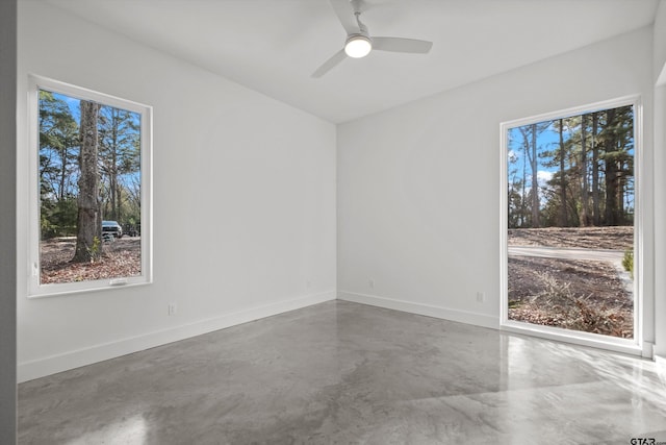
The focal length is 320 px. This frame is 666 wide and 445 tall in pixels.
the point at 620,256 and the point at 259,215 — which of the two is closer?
the point at 620,256

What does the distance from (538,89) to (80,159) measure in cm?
479

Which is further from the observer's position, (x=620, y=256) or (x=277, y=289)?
(x=277, y=289)

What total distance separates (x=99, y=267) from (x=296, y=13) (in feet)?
9.64

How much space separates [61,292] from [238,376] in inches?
66.7

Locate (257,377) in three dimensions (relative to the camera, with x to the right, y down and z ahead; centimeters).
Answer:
(-62, 127, 267)

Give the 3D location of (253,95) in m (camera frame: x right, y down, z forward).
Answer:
(-1.08, -1.72, 4.39)

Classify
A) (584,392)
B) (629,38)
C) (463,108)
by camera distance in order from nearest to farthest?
(584,392) < (629,38) < (463,108)

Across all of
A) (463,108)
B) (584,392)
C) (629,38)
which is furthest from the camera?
(463,108)

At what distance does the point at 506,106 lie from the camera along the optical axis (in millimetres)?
3924

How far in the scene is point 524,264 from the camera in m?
3.89

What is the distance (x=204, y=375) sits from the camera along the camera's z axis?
2701 mm

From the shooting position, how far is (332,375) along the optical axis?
8.88 feet

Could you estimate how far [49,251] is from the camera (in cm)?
277

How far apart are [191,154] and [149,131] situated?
483 millimetres

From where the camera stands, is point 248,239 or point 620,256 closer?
point 620,256

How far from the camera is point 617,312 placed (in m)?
3.29

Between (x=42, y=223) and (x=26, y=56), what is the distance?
134 cm

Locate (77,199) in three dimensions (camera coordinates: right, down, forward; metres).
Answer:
(-2.32, -0.21, 2.95)

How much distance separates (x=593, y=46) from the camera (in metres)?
3.32

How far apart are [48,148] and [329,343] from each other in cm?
314

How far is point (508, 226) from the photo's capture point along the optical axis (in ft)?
13.1

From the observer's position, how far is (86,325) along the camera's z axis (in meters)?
2.91
